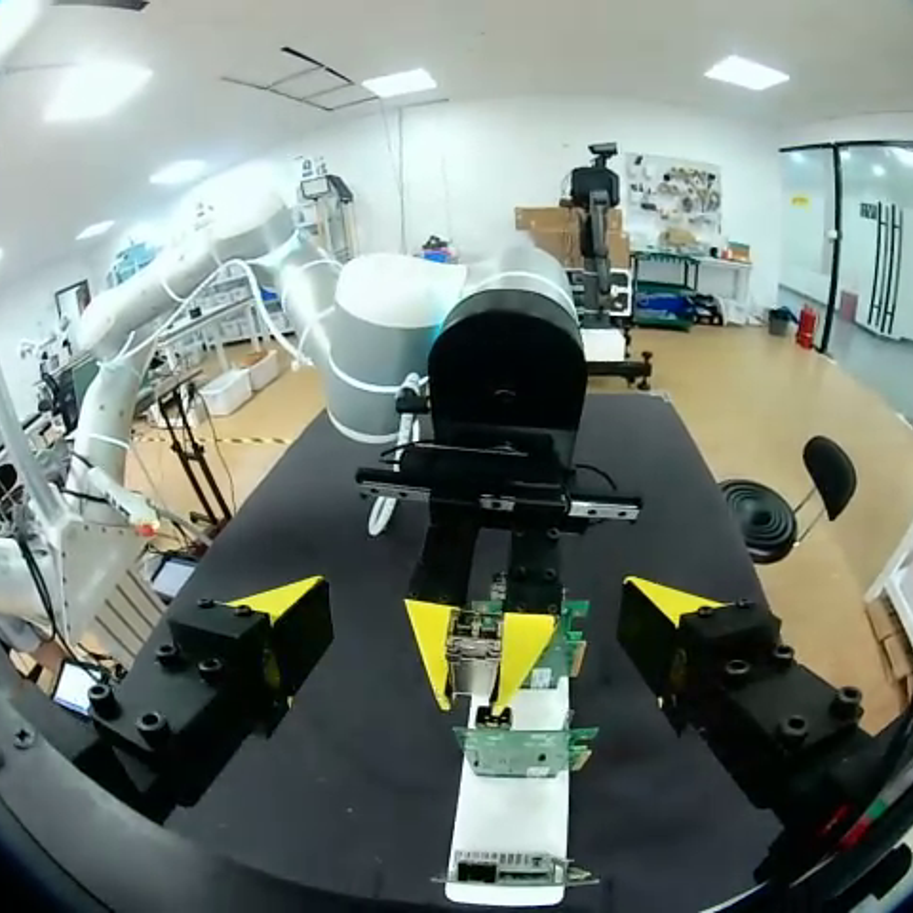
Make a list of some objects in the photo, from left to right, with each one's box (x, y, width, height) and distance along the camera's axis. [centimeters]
- white plastic bin: [202, 369, 49, 48]; 261.3 cm
- white plastic bin: [247, 350, 33, 42]; 302.9 cm
- cardboard box: [514, 205, 110, 29]; 312.4 cm
- cardboard box: [529, 228, 101, 40]; 326.4 cm
- cardboard box: [658, 228, 38, 21]; 332.5 cm
- black stool: [719, 436, 139, 127]; 92.4 cm
- red fire extinguisher: [795, 306, 23, 44]; 294.3 cm

